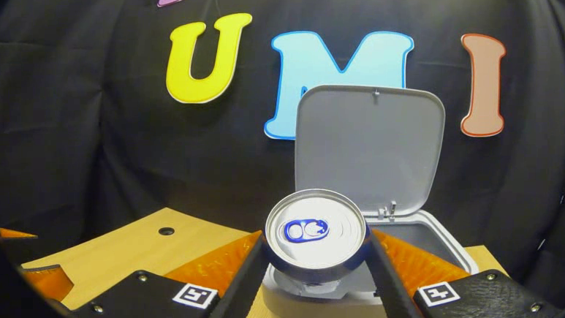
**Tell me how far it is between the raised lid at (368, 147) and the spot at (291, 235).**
It comes to 17.4 cm.

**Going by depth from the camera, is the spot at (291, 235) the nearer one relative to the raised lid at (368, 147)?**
yep

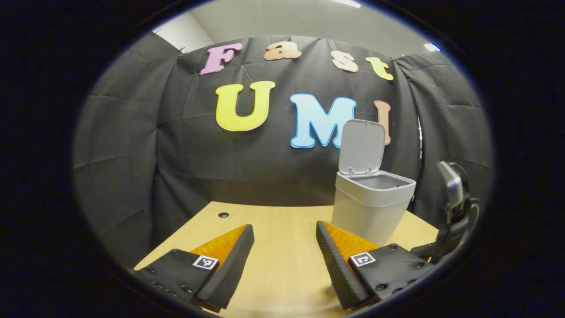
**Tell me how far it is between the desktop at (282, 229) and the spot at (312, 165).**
It comes to 41.2 cm.

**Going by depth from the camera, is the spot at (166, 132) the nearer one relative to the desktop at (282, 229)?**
nope

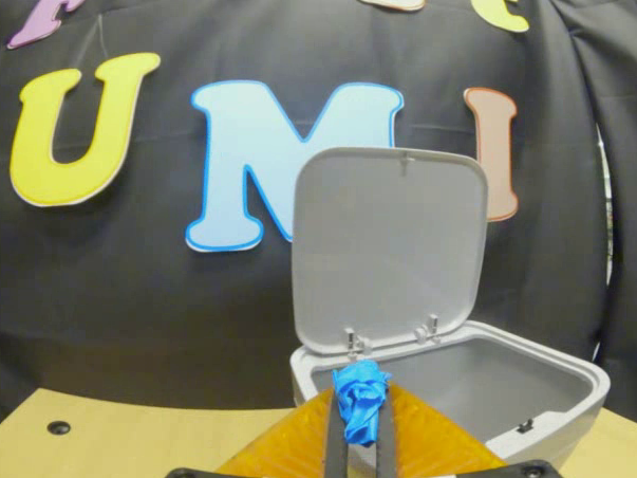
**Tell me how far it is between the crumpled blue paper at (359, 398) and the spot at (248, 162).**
It comes to 51.6 cm.

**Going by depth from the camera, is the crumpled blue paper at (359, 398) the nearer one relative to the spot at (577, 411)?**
yep

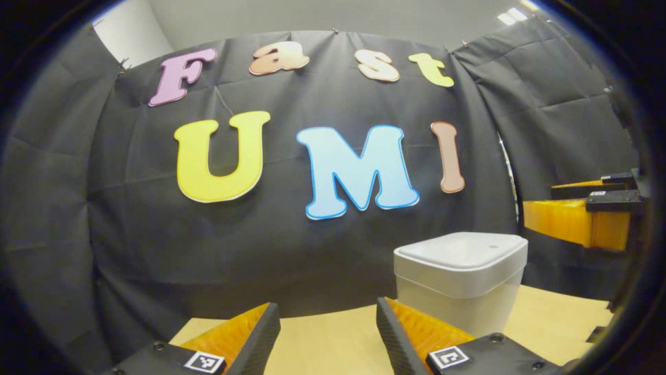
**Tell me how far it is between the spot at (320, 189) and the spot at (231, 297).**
It comes to 51.0 cm.

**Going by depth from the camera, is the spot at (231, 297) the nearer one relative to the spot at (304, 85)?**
yep

